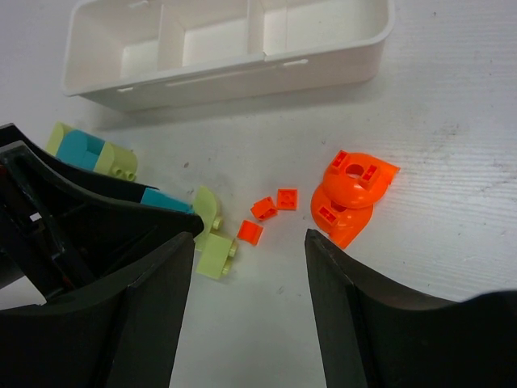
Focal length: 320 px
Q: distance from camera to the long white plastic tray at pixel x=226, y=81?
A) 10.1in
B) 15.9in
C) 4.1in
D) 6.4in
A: A
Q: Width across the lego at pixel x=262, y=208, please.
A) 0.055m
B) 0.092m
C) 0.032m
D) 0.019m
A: D
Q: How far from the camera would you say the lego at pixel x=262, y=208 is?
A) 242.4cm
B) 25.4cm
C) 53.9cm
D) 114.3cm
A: B
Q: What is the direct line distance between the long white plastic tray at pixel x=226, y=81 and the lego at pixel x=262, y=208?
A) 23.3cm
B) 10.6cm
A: B
